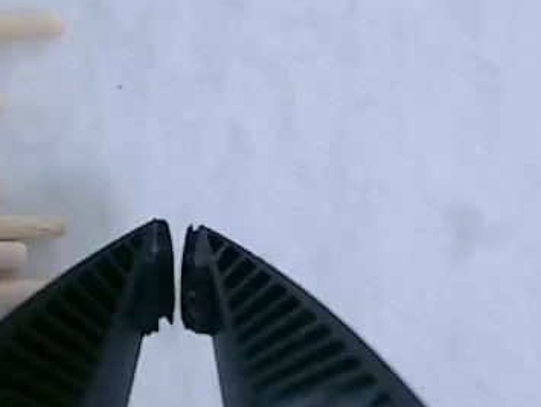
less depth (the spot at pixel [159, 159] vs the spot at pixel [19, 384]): spot at pixel [19, 384]
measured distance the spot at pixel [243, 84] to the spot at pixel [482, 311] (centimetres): 8.1
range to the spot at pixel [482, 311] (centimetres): 17.5
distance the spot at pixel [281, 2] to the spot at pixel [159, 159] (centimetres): 5.1
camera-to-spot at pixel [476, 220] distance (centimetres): 17.7
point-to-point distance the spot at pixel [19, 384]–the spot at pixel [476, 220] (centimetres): 12.3
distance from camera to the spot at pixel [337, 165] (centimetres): 16.8
